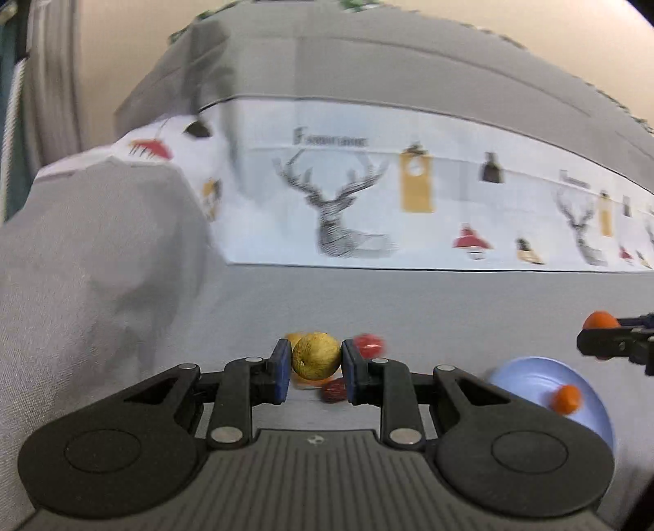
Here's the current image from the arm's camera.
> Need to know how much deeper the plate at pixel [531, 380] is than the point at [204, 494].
The gap is 23.1 centimeters.
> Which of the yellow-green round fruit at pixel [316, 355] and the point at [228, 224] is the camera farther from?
The point at [228, 224] is deeper.
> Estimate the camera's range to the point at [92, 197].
It's about 22.0 centimeters away.
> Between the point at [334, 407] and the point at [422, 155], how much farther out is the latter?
24.0 centimeters.
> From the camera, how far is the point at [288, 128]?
Looks like 47.5 centimeters.
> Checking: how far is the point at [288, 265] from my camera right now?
About 43.7 centimeters.
